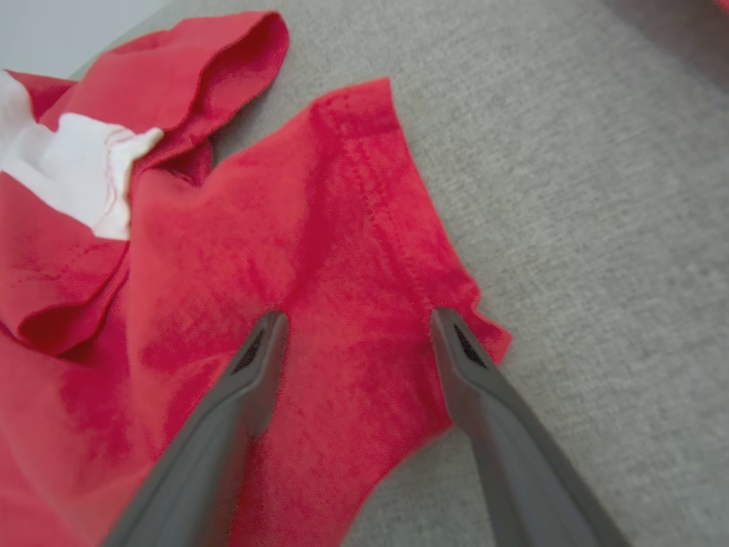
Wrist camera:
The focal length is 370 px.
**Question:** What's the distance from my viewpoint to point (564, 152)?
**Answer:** 9.7 centimetres.

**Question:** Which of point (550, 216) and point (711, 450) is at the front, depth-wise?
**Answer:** Point (711, 450).

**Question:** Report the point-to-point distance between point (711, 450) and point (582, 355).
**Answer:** 2.7 centimetres.

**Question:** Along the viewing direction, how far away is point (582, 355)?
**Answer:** 8.2 centimetres.

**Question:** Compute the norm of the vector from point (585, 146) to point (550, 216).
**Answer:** 2.1 centimetres.

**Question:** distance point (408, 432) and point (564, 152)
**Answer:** 8.0 centimetres.

